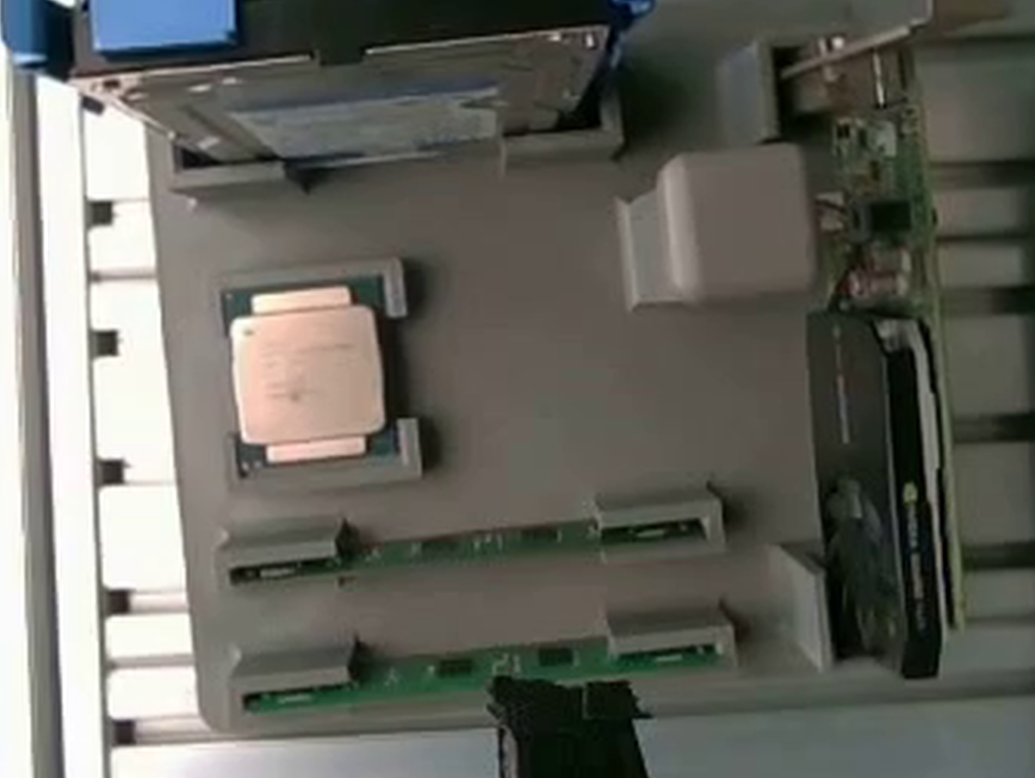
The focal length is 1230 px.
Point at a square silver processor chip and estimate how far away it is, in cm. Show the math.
Pixel: (305, 367)
Endpoints: (301, 312), (317, 457)
Size in the image = √((317 − 301)² + (457 − 312)²) = 146 px
Physical size ≈ 4.3 cm
Depth = focal length × physical size / size in the image = 1230 × 4.3 / 146 = 36.2 cm
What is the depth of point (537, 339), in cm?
37.0
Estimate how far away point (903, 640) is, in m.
0.301
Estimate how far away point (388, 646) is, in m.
0.368
